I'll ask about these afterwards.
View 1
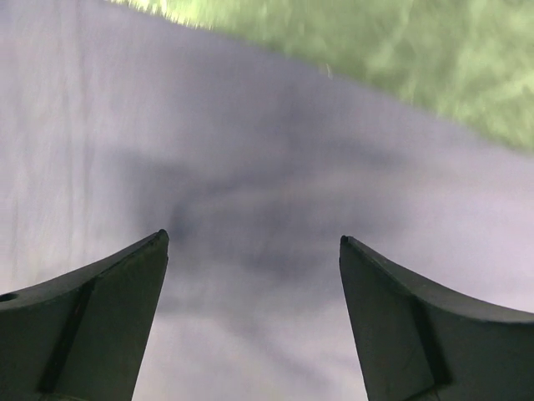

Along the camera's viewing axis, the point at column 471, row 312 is 6.5 centimetres out.
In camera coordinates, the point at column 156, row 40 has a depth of 13.2 centimetres.
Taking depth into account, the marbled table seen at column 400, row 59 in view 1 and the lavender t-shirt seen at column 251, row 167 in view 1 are 8.4 centimetres apart.
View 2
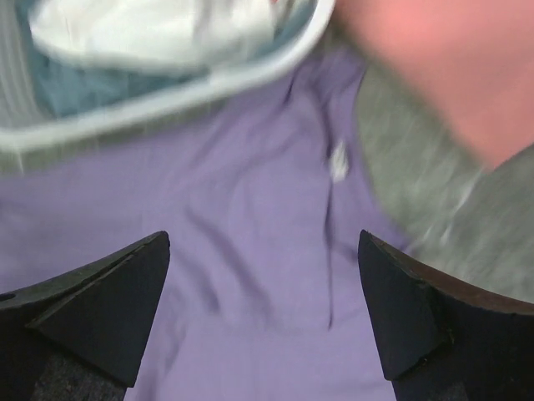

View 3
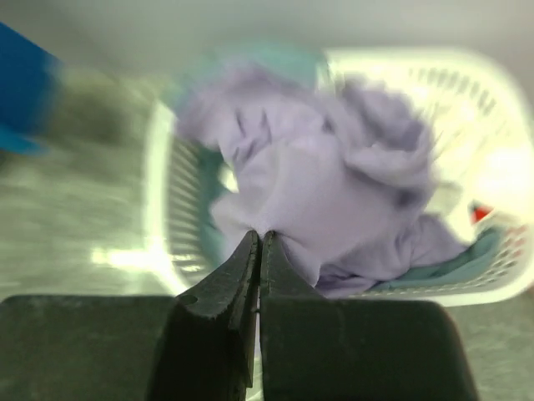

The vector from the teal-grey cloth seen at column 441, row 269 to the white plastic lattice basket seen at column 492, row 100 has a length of 17.6 centimetres.
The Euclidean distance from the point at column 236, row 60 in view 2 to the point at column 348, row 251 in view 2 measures 20.5 centimetres.
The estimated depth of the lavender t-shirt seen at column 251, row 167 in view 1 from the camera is 15.8 centimetres.
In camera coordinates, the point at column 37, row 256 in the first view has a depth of 16.3 centimetres.
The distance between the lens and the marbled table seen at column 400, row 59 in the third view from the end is 14.7 centimetres.
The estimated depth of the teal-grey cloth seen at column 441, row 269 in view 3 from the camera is 30.2 centimetres.
